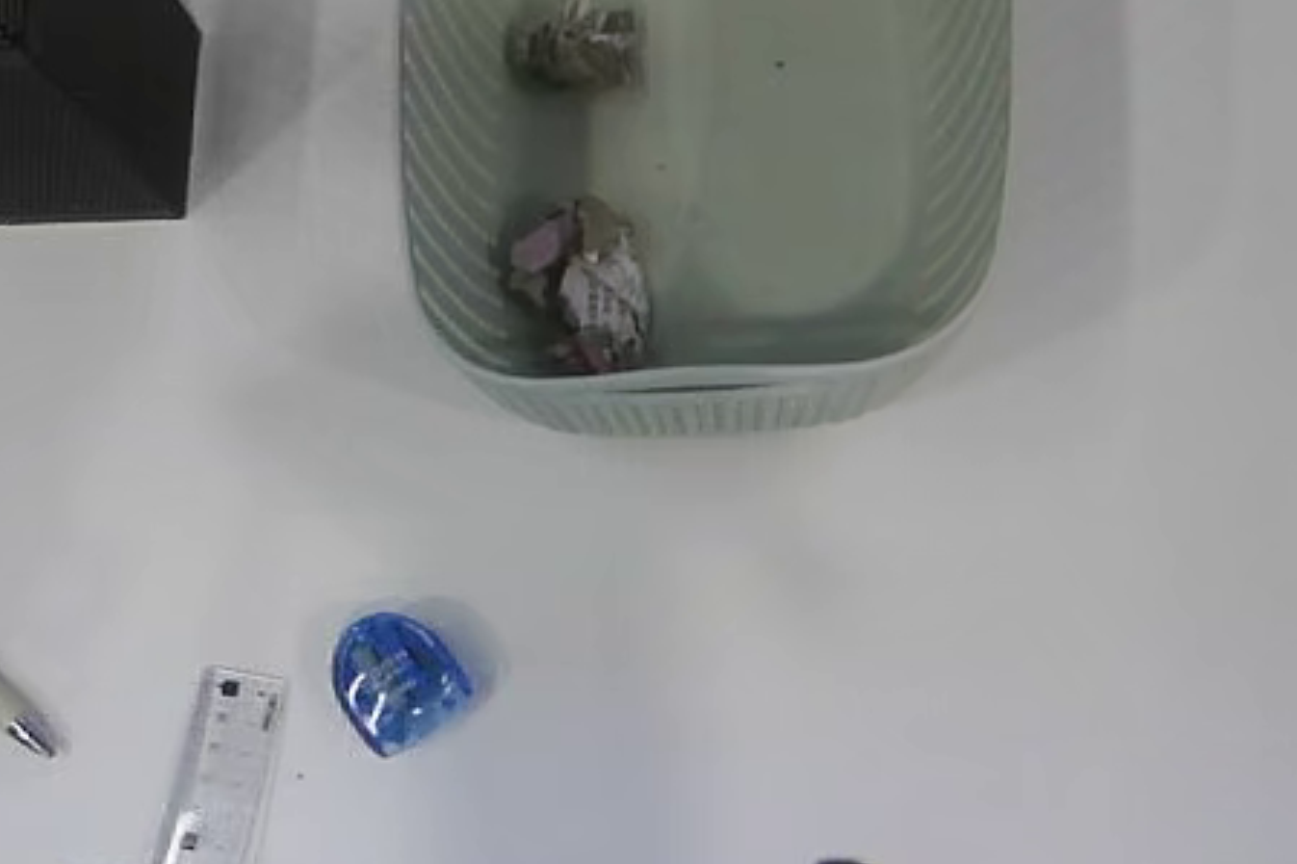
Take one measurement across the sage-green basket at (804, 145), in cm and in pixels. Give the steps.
Real size ≈ 15.5 cm
Edge pixels: (405, 202), (1000, 202)
Size in pixels = 1000 - 405 = 595 px
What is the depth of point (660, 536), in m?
0.436
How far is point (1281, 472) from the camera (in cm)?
40.2
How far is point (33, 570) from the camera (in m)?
0.478
